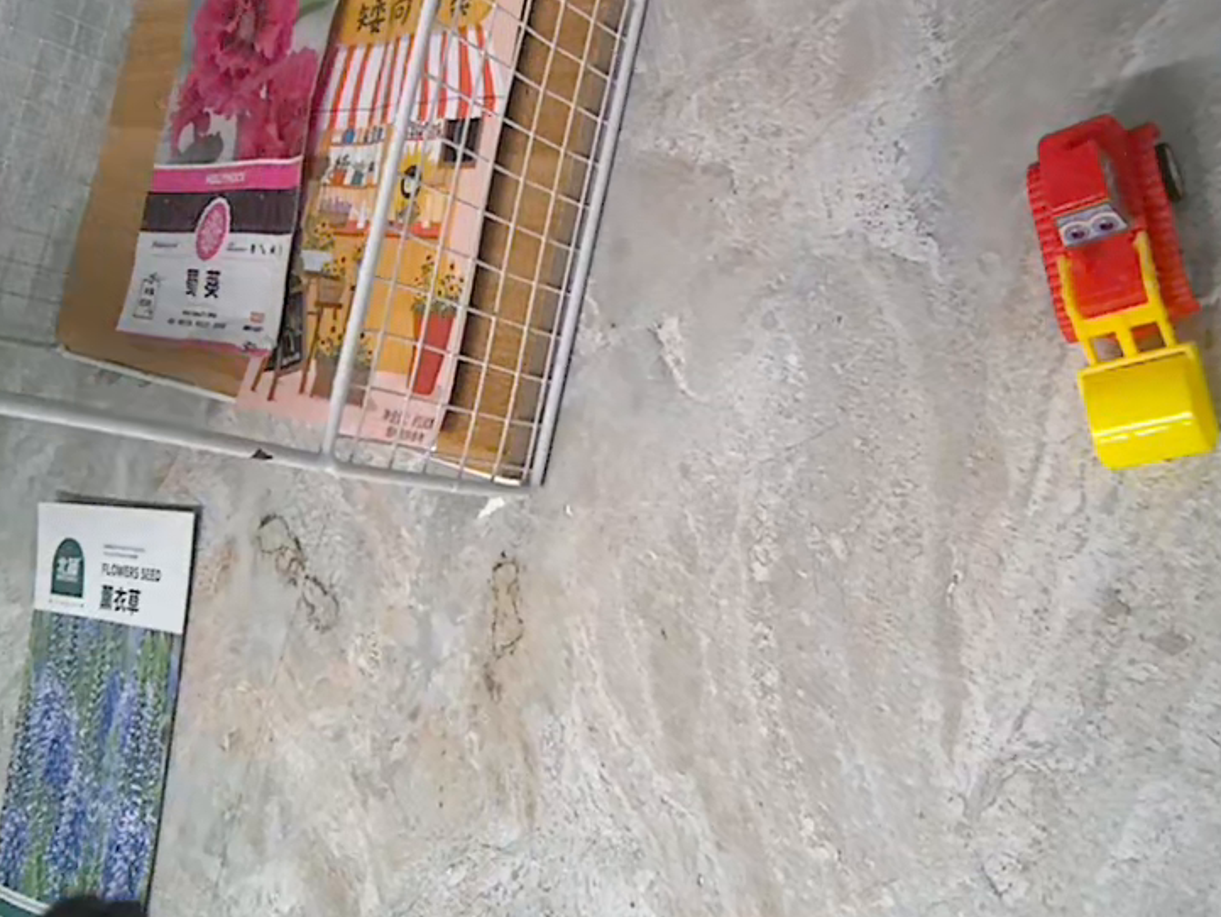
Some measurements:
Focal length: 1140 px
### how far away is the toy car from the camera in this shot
about 24.8 cm

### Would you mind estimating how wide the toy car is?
about 2.8 cm

